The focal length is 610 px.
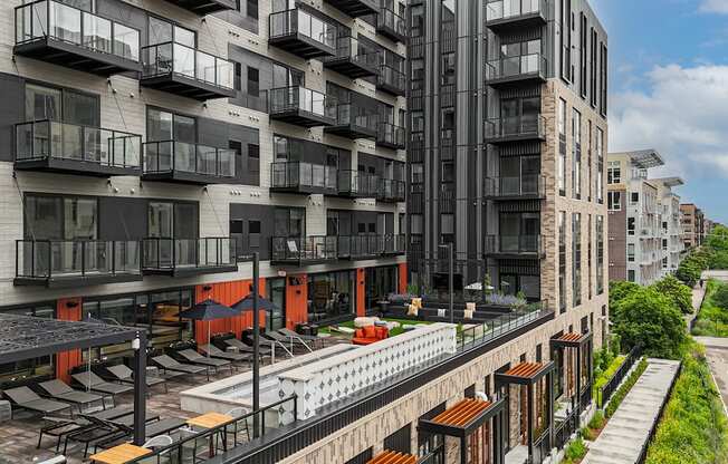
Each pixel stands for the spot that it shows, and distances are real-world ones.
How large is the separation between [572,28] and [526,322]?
17.7 meters

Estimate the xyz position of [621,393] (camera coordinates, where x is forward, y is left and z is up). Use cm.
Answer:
(3092, -1305, -818)

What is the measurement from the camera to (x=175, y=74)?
18484 mm

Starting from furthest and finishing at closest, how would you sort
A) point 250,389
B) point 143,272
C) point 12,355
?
point 143,272, point 250,389, point 12,355

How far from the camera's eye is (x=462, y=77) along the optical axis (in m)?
32.8

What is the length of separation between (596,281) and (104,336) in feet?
113

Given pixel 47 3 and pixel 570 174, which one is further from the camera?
pixel 570 174

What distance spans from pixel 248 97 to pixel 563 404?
1869 centimetres

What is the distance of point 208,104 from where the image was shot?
21281mm

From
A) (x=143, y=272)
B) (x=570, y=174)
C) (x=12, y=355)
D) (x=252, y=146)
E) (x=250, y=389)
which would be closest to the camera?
(x=12, y=355)

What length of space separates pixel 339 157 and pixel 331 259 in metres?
5.48

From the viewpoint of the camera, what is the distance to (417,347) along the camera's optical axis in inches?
636

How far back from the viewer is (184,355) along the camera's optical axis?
17812mm

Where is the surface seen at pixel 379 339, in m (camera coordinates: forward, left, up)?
(21.67, -0.54, -3.83)

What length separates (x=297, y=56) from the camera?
26.0 metres

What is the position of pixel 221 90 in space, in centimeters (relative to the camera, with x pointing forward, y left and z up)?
(1994, 466, 462)

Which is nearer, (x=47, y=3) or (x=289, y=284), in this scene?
(x=47, y=3)

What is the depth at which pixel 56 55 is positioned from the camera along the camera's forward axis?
15570 mm

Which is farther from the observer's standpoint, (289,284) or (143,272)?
(289,284)

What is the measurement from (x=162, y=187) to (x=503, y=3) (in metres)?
20.1

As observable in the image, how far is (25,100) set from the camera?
1552 centimetres

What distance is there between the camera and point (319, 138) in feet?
90.2

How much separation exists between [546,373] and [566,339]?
6.41 metres
